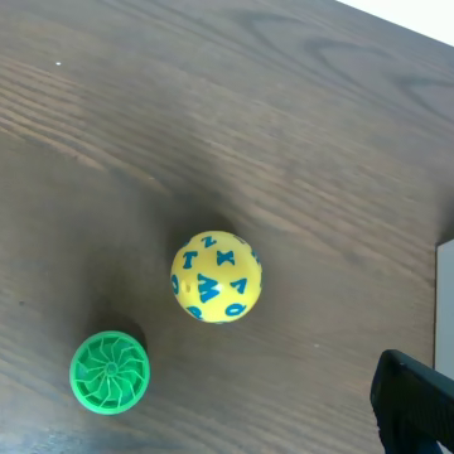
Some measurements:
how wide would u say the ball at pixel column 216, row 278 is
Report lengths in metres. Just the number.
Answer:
0.061
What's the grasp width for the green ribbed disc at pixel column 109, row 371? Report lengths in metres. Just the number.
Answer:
0.051
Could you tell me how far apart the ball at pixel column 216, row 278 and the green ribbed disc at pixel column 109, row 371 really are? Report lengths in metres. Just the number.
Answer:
0.091
